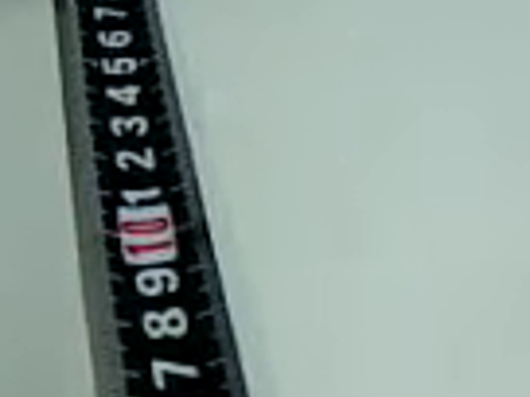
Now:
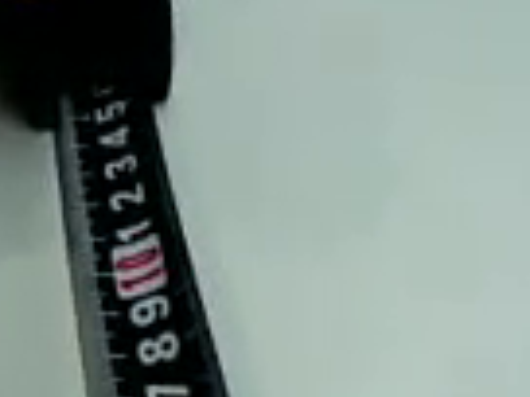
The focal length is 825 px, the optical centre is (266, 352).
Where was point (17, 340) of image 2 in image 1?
[4, 92]
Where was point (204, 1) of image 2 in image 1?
out of view
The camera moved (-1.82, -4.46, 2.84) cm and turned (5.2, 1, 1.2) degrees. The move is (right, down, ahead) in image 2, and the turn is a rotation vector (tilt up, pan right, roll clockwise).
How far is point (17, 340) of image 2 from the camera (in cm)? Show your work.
In image 1: (4, 92)
Lens distortion: too large to triangulate
Estimated depth: about 17.1 cm
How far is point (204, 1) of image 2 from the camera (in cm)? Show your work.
In image 1: out of view, so can't triangulate
Estimated depth: about 23.0 cm
